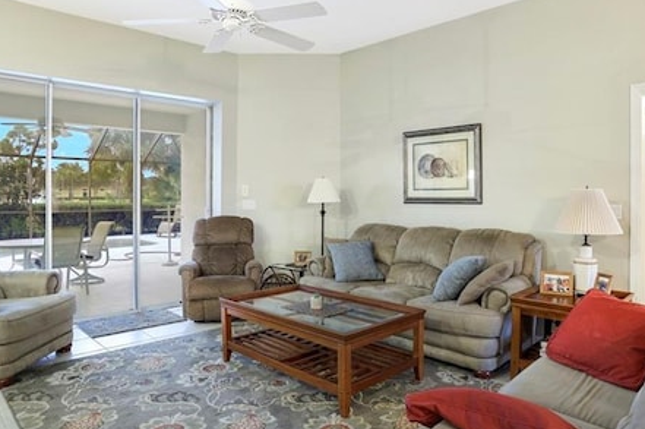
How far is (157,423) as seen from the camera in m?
2.60

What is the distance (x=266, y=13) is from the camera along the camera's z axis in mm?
2659

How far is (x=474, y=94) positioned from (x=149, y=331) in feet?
12.5

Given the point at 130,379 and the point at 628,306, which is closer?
the point at 628,306

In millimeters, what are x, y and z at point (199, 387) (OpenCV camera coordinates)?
(-813, 1147, 3056)

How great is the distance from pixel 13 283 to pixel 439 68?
428 centimetres

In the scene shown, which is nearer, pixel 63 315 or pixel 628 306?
pixel 628 306

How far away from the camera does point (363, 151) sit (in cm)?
535

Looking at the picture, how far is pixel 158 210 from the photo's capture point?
206 inches

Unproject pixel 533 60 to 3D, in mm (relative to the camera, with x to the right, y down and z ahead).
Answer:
(1849, -1347, 3829)

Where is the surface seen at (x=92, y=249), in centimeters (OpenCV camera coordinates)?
(-246, 37, 491)

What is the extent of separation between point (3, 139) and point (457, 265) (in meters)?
4.28

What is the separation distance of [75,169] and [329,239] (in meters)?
2.78

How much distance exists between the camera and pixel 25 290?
145 inches

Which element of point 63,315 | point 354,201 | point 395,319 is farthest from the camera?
point 354,201

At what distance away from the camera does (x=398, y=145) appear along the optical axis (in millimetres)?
4964

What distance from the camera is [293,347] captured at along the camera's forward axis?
3336mm

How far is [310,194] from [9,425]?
10.7ft

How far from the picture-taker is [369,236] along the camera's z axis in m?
4.81

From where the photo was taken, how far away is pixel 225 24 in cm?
280

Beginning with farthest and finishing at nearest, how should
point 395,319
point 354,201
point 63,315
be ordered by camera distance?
point 354,201
point 63,315
point 395,319

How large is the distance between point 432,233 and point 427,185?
2.00 ft

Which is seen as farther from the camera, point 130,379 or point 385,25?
point 385,25
